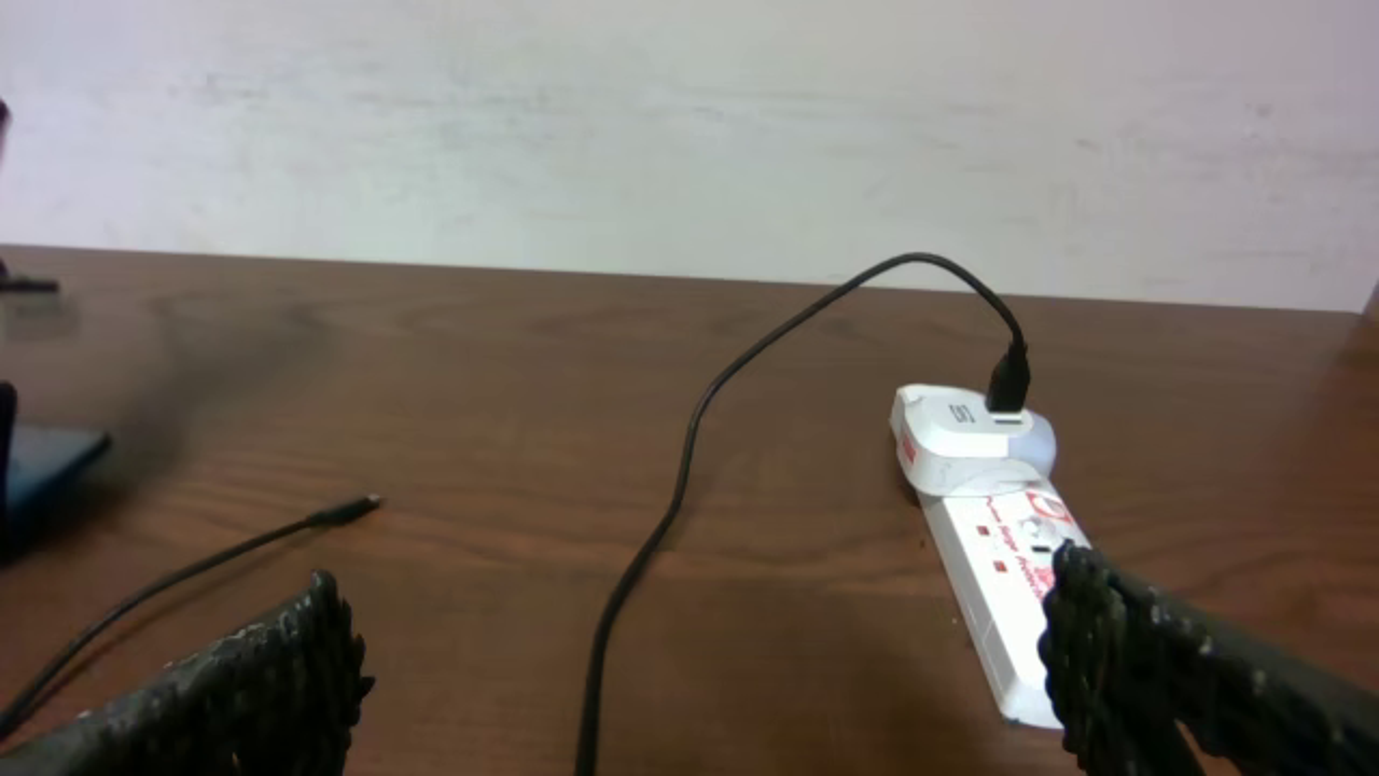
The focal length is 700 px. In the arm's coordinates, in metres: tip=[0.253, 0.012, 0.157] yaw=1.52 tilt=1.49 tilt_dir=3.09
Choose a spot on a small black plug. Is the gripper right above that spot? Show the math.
Small black plug: at (1007, 389)
Where the gripper would land: below the picture
Gap right in the picture ≈ 0.156 m
Gap up in the picture ≈ 0.227 m
Picture right, in the arm's axes = (cos(yaw), sin(yaw)) = (cos(1.52), sin(1.52)) = (0.051, 0.999)
Picture up, in the arm's axes = (-sin(yaw), cos(yaw)) = (-0.999, 0.051)
Move = gap right × picture right + gap up × picture up = 0.156 × (0.051, 0.999) + 0.227 × (-0.999, 0.051) = (-0.219, 0.167) m
Goal = tip + move = (0.253, 0.012) + (-0.219, 0.167) = (0.034, 0.179) m
Length of the move = √((-0.219)² + 0.167²) = 0.275 m
Lined up (within 0.02 m)? 0.275 ≥ 0.02, so no
